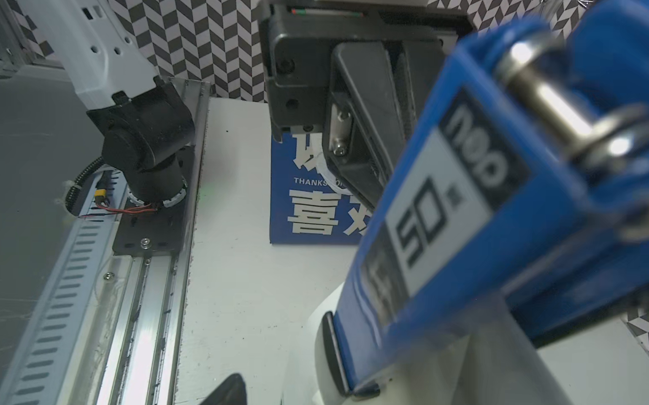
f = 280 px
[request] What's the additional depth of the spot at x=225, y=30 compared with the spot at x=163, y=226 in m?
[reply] 0.177 m.
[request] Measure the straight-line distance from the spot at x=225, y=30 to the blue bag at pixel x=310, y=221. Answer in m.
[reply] Roughly 0.410 m.
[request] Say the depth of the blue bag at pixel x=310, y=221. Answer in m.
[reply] The camera is 0.397 m from the blue bag at pixel x=310, y=221.
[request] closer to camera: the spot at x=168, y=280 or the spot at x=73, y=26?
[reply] The spot at x=73, y=26 is nearer.
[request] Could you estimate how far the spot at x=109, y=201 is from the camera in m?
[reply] Approximately 0.411 m.
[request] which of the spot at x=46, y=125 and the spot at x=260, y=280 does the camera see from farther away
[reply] My answer is the spot at x=46, y=125.
